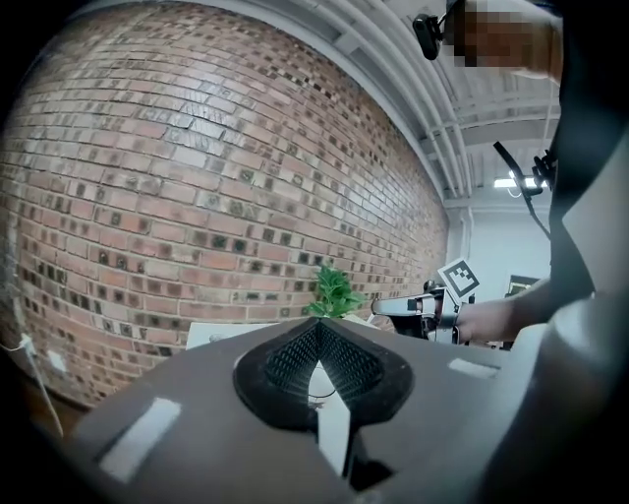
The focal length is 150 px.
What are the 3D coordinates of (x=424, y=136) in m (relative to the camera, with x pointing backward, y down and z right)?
(-1.405, -1.483, 1.415)

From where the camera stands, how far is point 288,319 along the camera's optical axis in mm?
595

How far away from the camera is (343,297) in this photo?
551 millimetres

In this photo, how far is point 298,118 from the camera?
52.6cm

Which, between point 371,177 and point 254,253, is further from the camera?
point 371,177

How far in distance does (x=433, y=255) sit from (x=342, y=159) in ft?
6.686

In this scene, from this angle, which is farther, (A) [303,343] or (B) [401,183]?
(B) [401,183]

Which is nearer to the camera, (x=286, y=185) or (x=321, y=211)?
(x=286, y=185)

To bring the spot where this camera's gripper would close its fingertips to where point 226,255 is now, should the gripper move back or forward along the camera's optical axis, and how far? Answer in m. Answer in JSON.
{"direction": "forward", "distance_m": 0.332}

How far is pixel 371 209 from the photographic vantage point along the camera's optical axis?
2.797 ft

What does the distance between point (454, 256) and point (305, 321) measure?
12.326 feet

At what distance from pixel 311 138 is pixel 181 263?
2.297 feet

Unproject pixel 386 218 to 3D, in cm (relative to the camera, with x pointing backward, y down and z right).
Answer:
(-95.7, -21.5, 48.7)

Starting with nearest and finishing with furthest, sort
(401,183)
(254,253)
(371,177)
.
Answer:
(254,253)
(371,177)
(401,183)

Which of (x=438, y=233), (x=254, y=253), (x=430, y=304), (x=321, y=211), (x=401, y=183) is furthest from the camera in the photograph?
(x=438, y=233)

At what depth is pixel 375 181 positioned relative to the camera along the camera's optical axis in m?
0.860

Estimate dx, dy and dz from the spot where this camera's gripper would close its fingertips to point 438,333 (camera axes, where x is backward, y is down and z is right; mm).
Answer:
(-71, 84, 192)

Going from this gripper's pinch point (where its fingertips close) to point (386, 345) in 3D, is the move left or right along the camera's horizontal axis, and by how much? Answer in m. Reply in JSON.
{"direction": "right", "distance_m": 0.031}

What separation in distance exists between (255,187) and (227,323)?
0.494m

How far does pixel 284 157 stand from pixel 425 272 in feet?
6.444

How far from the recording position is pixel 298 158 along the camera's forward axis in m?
0.552

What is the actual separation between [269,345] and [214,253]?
46.3 centimetres

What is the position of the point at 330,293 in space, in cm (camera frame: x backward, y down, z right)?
(-55.2, 17.2, 5.5)

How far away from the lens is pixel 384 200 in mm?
930

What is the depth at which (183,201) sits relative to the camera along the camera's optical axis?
1.142ft

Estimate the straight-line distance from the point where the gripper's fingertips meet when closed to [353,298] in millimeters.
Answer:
516

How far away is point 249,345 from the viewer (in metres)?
0.068
